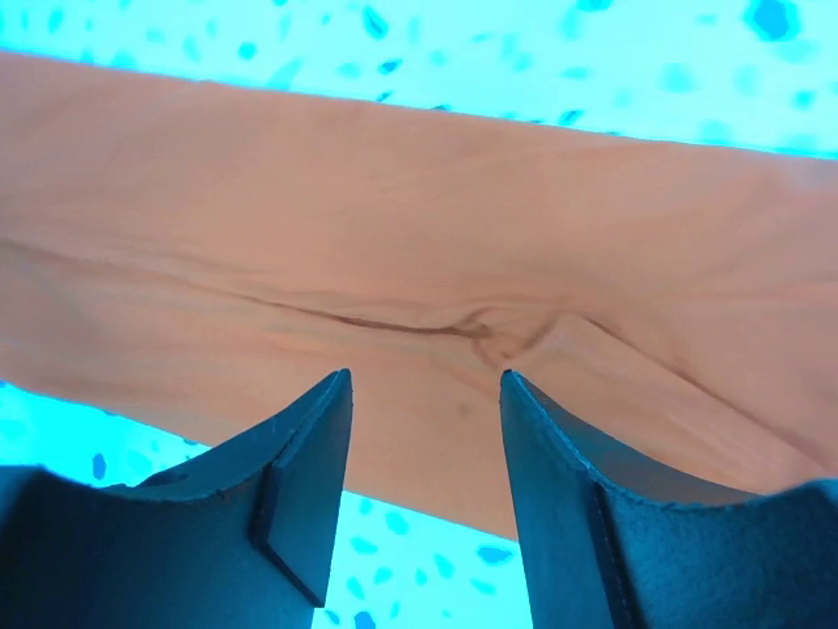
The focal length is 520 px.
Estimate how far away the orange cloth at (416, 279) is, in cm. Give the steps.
Real size ~ 20.7 cm
Endpoints: (388, 499), (438, 113)
Size in the image = sqrt((438 - 388)**2 + (499 - 113)**2) = 389 px
Depth = focal length * real size / size in the image = 520 * 20.7 / 389 = 27.7 cm
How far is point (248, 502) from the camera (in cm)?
6.5
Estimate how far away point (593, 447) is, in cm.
9.1
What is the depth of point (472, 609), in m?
0.29
